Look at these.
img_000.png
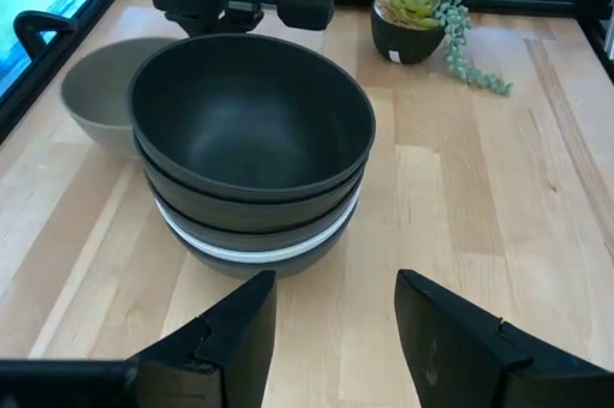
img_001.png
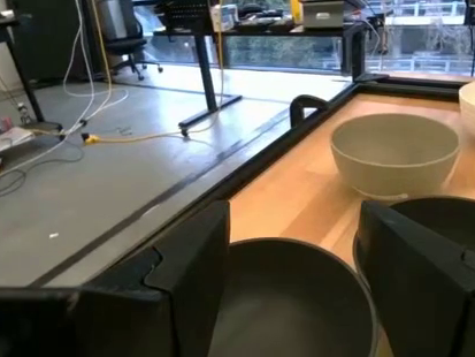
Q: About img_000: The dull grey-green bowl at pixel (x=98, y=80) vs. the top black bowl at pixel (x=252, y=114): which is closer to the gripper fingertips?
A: top black bowl
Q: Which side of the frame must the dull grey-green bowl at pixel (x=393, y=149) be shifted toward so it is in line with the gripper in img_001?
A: left
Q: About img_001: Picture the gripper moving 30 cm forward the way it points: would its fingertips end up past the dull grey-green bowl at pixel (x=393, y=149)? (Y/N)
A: N
